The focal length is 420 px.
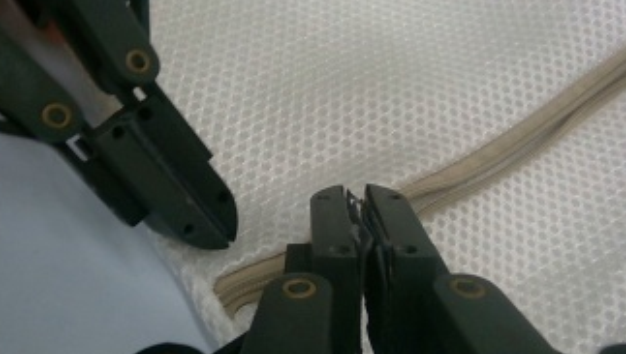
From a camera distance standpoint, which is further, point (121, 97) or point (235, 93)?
point (235, 93)

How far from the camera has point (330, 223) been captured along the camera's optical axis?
82 millimetres

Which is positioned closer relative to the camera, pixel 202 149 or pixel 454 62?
pixel 202 149

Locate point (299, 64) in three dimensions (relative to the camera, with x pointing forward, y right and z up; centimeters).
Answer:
(14.4, -0.5, 3.8)

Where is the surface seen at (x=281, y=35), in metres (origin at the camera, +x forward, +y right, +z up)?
(0.148, -0.011, 0.049)

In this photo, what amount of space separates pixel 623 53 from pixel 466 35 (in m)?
0.06

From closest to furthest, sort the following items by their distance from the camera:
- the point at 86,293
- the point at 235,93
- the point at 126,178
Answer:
the point at 126,178 < the point at 86,293 < the point at 235,93

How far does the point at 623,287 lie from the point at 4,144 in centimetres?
19.0

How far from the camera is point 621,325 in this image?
11.9 cm

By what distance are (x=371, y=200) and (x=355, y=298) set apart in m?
0.02

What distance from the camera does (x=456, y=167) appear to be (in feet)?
0.44

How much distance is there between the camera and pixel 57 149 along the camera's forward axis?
8.6 centimetres

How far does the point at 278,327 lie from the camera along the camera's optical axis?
58 mm

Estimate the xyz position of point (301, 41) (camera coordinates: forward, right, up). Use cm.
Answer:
(14.8, -0.4, 4.7)

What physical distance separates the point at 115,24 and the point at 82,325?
7.6cm

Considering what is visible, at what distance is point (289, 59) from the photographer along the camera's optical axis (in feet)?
0.47

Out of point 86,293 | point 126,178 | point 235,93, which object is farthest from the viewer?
point 235,93

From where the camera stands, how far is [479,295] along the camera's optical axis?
6.4cm

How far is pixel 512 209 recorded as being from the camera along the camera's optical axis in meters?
0.13

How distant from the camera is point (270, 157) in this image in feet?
0.42

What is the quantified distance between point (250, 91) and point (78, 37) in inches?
2.06

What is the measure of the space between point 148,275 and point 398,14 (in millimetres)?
125
